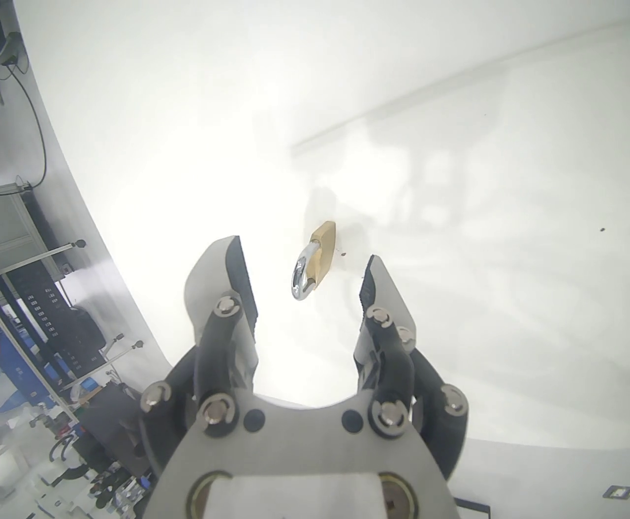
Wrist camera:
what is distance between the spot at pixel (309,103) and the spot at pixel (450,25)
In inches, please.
roughly 3.4 inches
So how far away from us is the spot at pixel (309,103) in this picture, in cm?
The spot at pixel (309,103) sits about 15.4 centimetres away.
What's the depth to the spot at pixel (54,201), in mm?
Looks like 1812 millimetres.
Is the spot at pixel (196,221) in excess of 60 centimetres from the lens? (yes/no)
no
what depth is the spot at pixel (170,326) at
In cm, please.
The spot at pixel (170,326) sits about 35.6 centimetres away.
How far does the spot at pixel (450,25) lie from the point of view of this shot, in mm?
Close to 110 millimetres.
